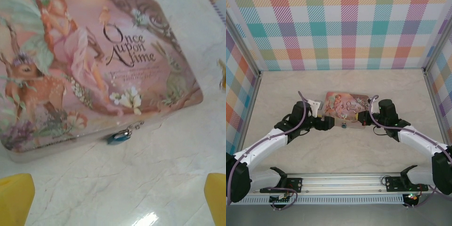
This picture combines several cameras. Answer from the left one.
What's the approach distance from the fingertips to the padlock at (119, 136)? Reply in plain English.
I'd say 119 millimetres.

